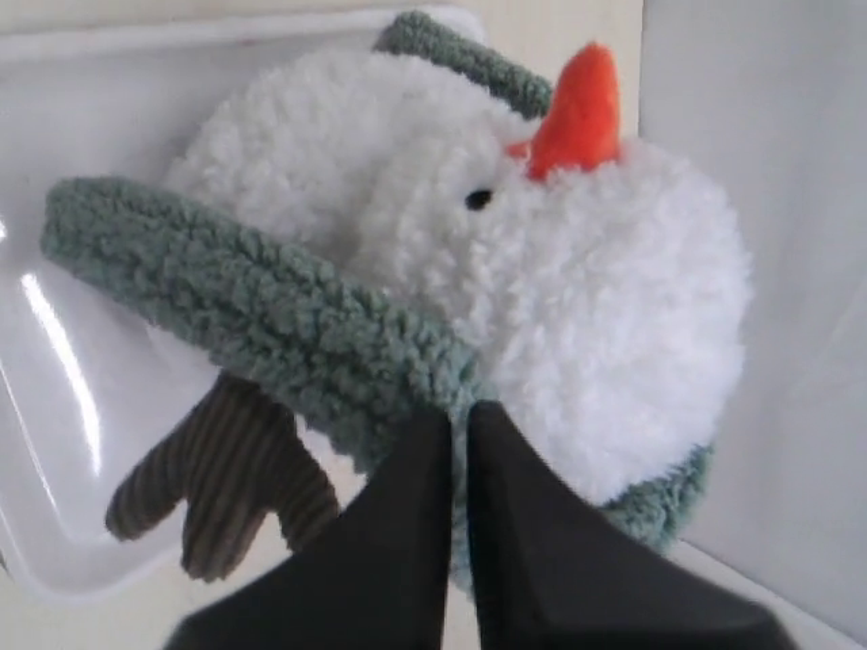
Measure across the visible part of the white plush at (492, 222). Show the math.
True span ≈ 15.9 cm
Edge pixels: (285, 68), (726, 397)
Span in the image = √((726 - 285)² + (397 - 68)²) = 550 px
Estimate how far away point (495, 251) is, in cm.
14.3
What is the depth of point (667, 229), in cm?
15.1
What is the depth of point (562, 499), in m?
0.08
